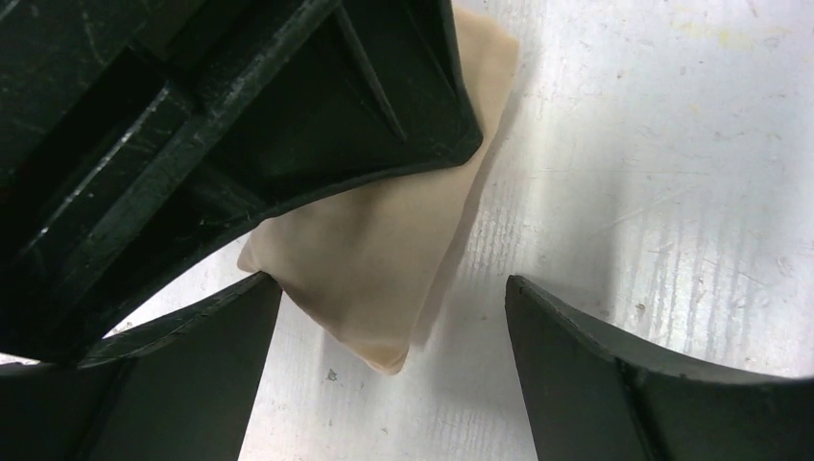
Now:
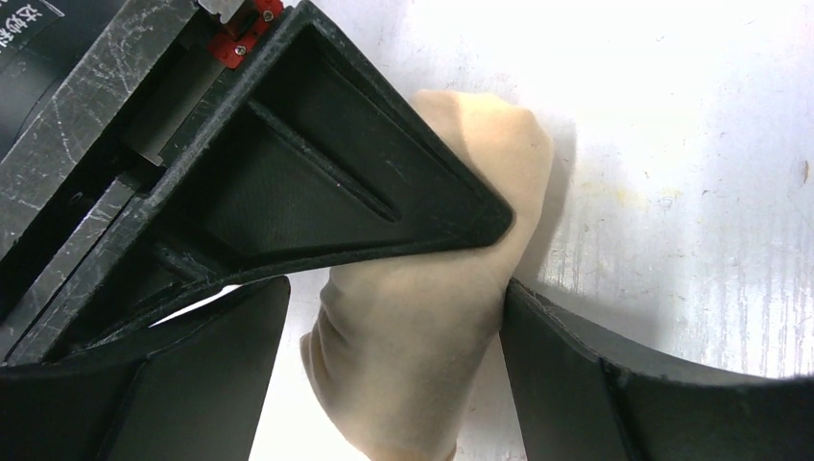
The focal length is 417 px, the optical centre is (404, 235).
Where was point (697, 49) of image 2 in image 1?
out of view
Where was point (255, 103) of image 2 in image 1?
moved
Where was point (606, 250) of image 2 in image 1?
[701, 93]
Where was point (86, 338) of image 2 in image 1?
moved
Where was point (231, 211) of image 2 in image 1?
moved
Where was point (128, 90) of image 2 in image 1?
out of view
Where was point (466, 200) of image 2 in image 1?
moved
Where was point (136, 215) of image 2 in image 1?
moved
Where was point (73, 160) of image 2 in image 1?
moved
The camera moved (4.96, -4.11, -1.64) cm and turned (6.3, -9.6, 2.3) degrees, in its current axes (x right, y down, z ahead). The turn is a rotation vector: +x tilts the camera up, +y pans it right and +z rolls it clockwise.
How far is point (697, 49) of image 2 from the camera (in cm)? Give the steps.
Same point in image 1: out of view, so can't triangulate
Depth ≈ 12.9 cm
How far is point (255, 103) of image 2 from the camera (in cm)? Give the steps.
Same point in image 1: it moved, so can't triangulate
Depth ≈ 8.9 cm
